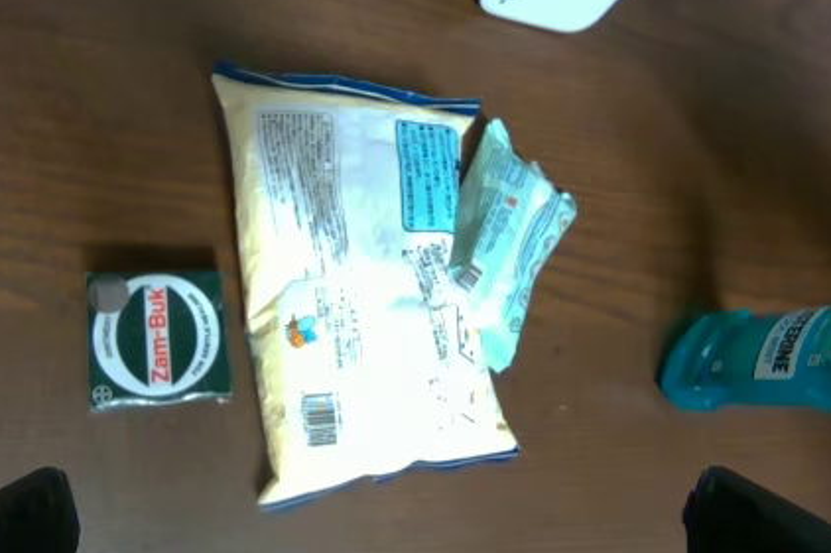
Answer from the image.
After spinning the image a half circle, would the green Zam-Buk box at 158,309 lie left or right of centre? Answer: Right.
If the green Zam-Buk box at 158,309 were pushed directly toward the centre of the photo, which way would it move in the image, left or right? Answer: Right.
